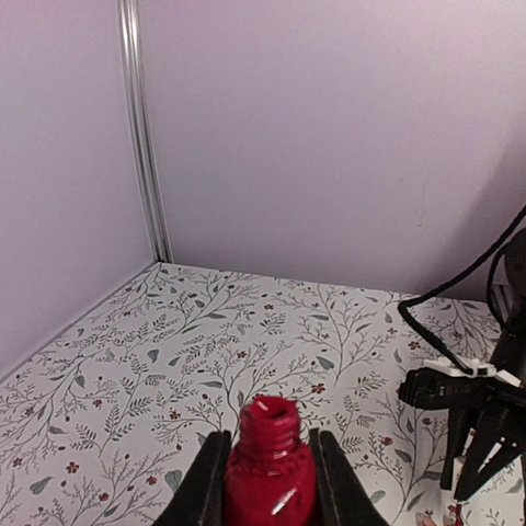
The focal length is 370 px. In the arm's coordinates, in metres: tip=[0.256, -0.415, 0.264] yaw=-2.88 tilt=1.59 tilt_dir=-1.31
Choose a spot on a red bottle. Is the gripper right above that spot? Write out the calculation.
Red bottle: at (270, 476)
Where the gripper would land: below the picture
Error right in the picture ≈ 0.002 m
Error up in the picture ≈ -0.021 m (as if seen from straight overhead; perspective puts the point's pixel above the landing spot)
Picture right, in the arm's axes = (cos(yaw), sin(yaw)) = (cos(-2.88), sin(-2.88)) = (-0.966, -0.259)
Picture up, in the arm's axes = (-sin(yaw), cos(yaw)) = (0.259, -0.966)
Move = error right × picture right + error up × picture up = 0.002 × (-0.966, -0.259) + (-0.021) × (0.259, -0.966) = (-0.007, 0.020) m
Goal = tip + move = (0.256, -0.415) + (-0.007, 0.020) = (0.249, -0.395) m
Distance to move = √((-0.007)² + 0.020²) = 0.021 m
Lined up (within 0.02 m)? 0.021 ≥ 0.02, so no
